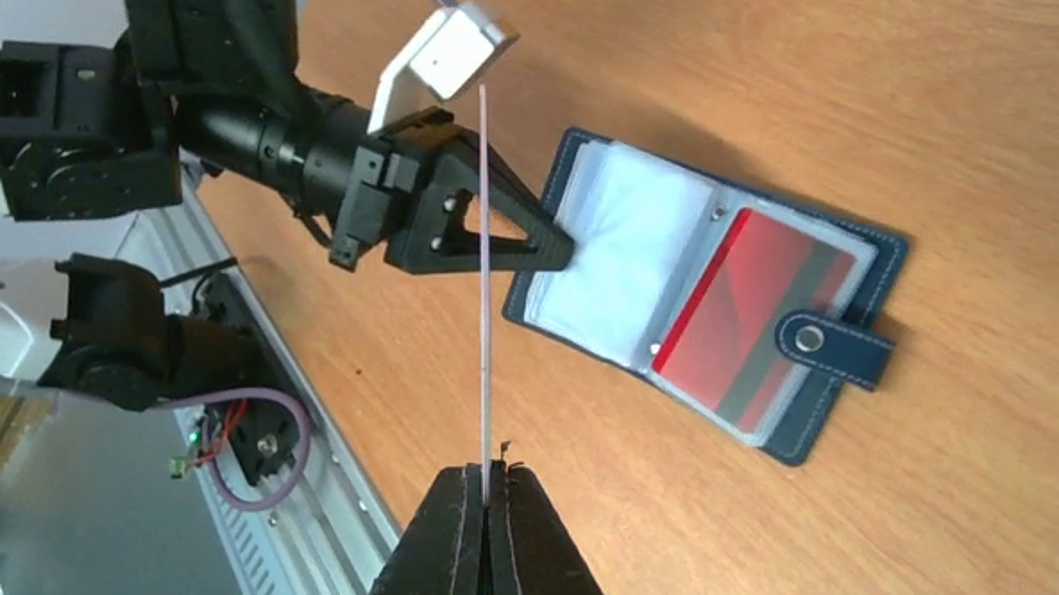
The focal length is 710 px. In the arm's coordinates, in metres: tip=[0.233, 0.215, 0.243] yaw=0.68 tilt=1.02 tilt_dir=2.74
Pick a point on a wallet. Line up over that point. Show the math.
Wallet: pixel (734, 295)
Spot straight below the gripper: (862, 536)
Offset right in the image ≈ -0.030 m
Offset up in the image ≈ 0.099 m
Image right, in the arm's axes = (cos(yaw), sin(yaw)) = (cos(0.68), sin(0.68)) = (0.778, 0.629)
Image up, in the arm's axes = (-sin(yaw), cos(yaw)) = (-0.629, 0.778)
Move = offset right * image right + offset up * image up = -0.030 * (0.778, 0.629) + 0.099 * (-0.629, 0.778) = (-0.086, 0.058) m
Goal = tip + move = (0.233, 0.215) + (-0.086, 0.058) = (0.147, 0.273) m
Length of the move = sqrt((-0.086)^2 + 0.058^2) = 0.104 m
Already lined up (within 0.02 m)? 0.104 >= 0.02, so no
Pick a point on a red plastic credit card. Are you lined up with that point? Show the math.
Red plastic credit card: pixel (770, 268)
Spot straight below the gripper: (862, 536)
Offset right in the image ≈ -0.014 m
Offset up in the image ≈ 0.108 m
Image right, in the arm's axes = (cos(yaw), sin(yaw)) = (cos(0.68), sin(0.68)) = (0.778, 0.629)
Image up, in the arm's axes = (-sin(yaw), cos(yaw)) = (-0.629, 0.778)
Move = offset right * image right + offset up * image up = -0.014 * (0.778, 0.629) + 0.108 * (-0.629, 0.778) = (-0.079, 0.075) m
Goal = tip + move = (0.233, 0.215) + (-0.079, 0.075) = (0.154, 0.290) m
Length of the move = sqrt((-0.079)^2 + 0.075^2) = 0.109 m
Lined up (within 0.02 m)? 0.109 >= 0.02, so no
